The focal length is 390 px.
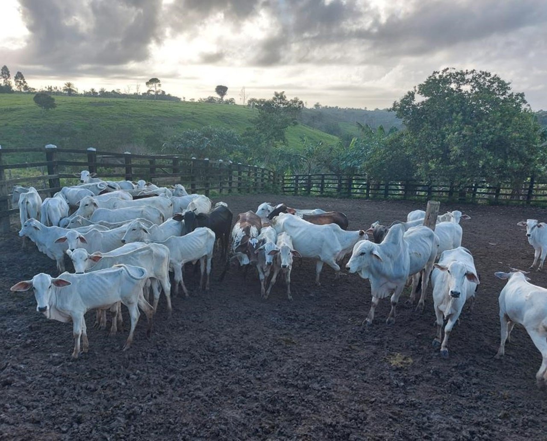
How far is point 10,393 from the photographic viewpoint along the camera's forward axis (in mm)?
4391

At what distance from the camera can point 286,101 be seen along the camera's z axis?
45500 mm

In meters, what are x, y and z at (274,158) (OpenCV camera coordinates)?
(0.10, -6.02, 37.22)

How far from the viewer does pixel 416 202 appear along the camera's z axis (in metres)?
19.8

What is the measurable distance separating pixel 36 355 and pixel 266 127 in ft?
119

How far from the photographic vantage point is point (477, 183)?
19078mm

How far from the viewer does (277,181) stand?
24547 millimetres

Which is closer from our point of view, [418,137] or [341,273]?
[341,273]

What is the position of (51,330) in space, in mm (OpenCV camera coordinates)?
(-3339, 1655, 5785)

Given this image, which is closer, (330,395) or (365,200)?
(330,395)

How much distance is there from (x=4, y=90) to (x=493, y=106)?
78715mm

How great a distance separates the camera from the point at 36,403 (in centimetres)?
426

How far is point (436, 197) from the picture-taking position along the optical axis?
65.7 ft

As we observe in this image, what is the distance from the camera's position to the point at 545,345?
479 centimetres

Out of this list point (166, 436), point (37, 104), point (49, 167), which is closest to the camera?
point (166, 436)

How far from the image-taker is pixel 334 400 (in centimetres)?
451

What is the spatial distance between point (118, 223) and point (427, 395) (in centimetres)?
667

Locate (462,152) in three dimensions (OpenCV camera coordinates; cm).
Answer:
(858, -309, 1753)

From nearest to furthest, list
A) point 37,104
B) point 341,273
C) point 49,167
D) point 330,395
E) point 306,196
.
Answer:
point 330,395
point 341,273
point 49,167
point 306,196
point 37,104

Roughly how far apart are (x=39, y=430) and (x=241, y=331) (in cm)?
289

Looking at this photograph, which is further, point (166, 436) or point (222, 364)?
point (222, 364)

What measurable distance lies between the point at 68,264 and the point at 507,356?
8519mm

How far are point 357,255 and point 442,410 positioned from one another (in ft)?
8.92
